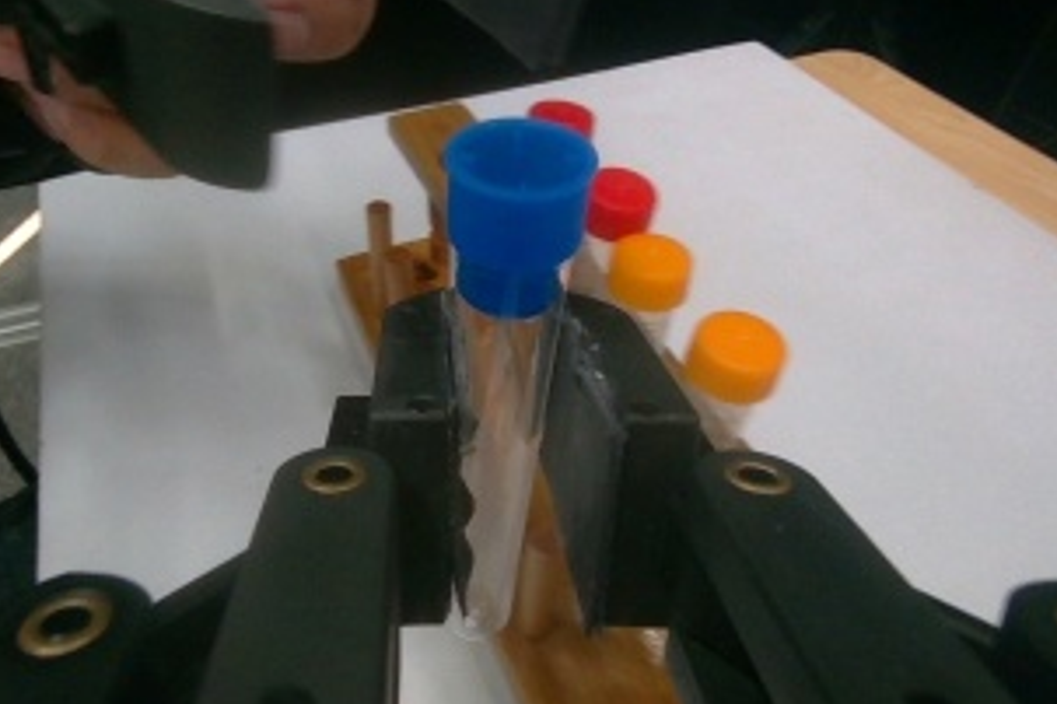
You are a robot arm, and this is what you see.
### Could you tell me the width of the blue cap (metres)?
around 0.012m

### How long is the blue cap at its longest point (metres)?
around 0.019m

### Depth reading at the wooden rack (metres)?
around 0.318m

